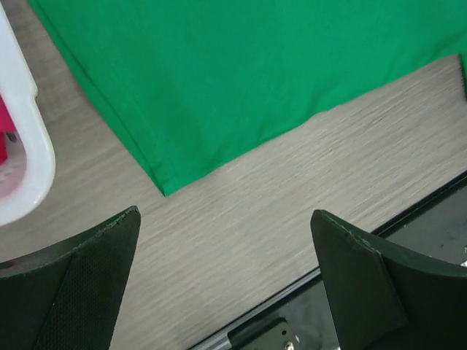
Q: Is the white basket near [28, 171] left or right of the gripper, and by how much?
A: left by 10.9 cm
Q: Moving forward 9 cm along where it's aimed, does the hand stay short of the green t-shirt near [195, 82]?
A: yes
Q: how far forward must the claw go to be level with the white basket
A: 2.1 cm
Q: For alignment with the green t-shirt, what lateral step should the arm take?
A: left by 3.2 cm
